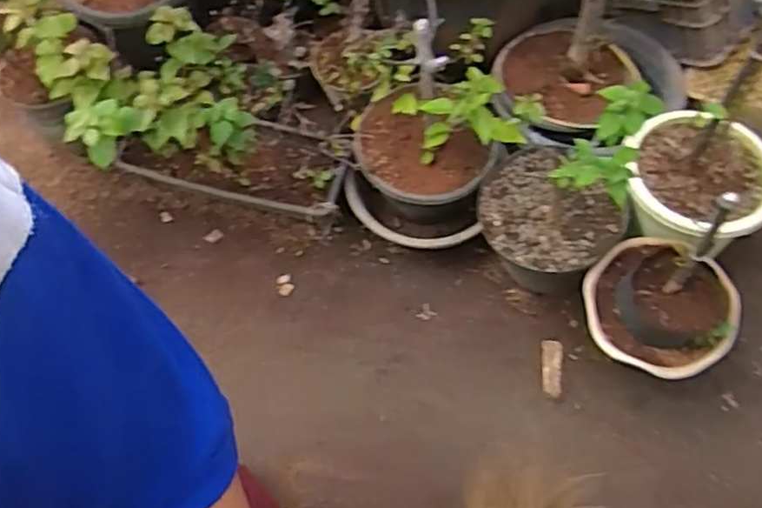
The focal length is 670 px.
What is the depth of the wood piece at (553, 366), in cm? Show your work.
Edges: (551, 339), (551, 398)
True span ~ 11.7 cm
Span in pixels = 398 - 339 = 59 px
Depth = focal length * true span / span in pixels = 670 * 11.7 / 59 = 132.9 cm
